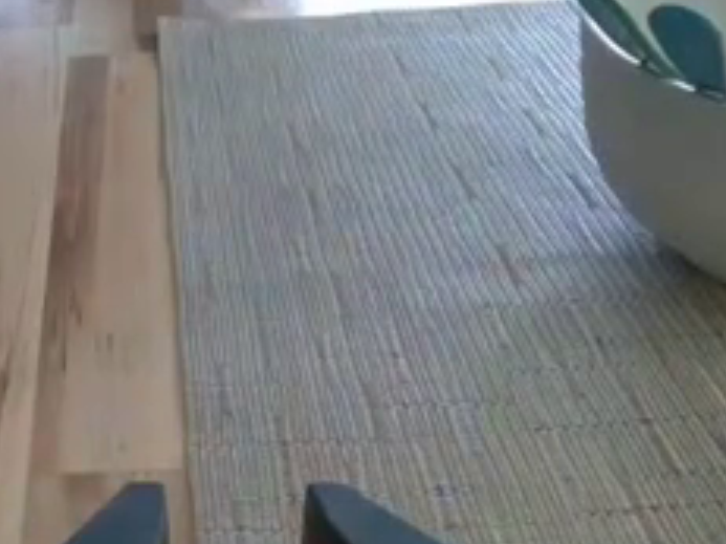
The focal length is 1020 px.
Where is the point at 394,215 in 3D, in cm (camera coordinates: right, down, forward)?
(0.9, -2.0, 37.9)

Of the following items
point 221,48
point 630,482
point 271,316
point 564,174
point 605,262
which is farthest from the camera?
point 221,48

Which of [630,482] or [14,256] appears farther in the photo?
[14,256]

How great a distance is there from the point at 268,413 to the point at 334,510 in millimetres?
188

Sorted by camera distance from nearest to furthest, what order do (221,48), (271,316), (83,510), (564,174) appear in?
(83,510)
(271,316)
(564,174)
(221,48)

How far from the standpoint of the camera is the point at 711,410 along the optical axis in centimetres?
30.3

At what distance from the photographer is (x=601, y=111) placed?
1.073 ft

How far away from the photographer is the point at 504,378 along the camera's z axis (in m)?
0.306

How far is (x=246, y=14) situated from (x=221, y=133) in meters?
0.134

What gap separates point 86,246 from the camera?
346mm

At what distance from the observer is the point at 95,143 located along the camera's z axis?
41.1 cm

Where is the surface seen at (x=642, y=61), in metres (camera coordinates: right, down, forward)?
(0.072, -0.056, 0.301)

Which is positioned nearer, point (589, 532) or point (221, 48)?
point (589, 532)

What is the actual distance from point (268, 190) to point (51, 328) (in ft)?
0.366

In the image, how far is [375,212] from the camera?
38.0cm

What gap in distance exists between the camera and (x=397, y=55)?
19.59 inches

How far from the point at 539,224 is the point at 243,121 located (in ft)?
0.433

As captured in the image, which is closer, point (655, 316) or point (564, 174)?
point (655, 316)

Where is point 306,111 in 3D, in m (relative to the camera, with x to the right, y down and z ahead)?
(-0.026, -0.068, 0.443)

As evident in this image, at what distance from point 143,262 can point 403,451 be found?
118 mm

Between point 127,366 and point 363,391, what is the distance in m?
0.069

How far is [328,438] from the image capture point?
10.92 inches

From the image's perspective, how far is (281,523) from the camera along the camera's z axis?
250mm
